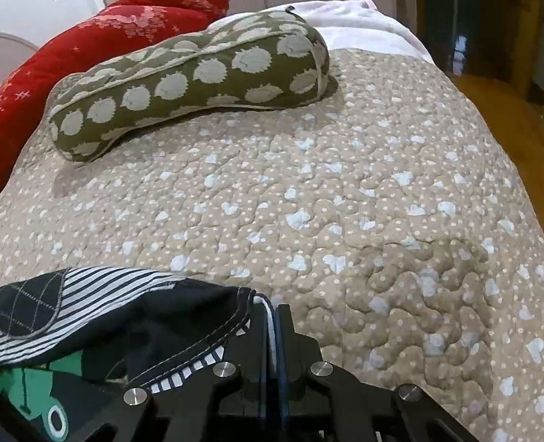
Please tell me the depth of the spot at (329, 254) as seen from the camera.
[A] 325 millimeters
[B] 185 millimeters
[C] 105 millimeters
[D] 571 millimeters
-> [B] 185 millimeters
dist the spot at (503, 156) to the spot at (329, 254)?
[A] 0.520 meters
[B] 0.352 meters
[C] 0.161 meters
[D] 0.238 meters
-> [D] 0.238 meters
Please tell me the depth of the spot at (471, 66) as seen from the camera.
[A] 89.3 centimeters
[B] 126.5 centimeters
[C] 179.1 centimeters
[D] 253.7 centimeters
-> [C] 179.1 centimeters
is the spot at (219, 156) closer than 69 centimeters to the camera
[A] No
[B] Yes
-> [B] Yes
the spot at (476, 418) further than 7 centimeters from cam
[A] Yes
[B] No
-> [A] Yes
